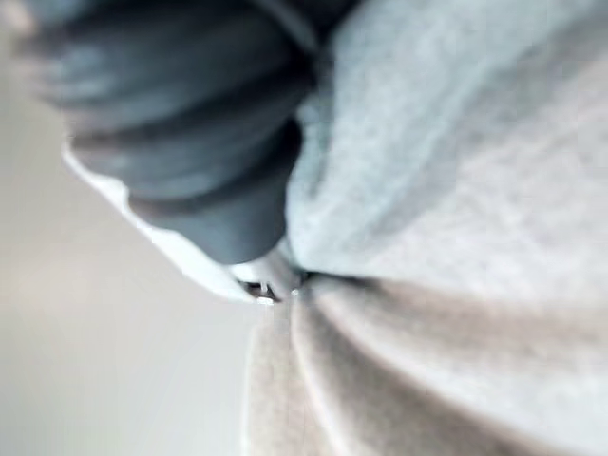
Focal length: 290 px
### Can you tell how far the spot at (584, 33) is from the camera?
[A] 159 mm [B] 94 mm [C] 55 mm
C

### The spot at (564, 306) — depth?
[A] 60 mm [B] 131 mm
A

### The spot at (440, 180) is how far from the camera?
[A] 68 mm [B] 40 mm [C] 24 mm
A

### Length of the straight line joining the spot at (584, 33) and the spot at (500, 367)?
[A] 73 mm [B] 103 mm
A

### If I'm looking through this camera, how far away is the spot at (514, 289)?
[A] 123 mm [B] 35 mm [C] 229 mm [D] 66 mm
D

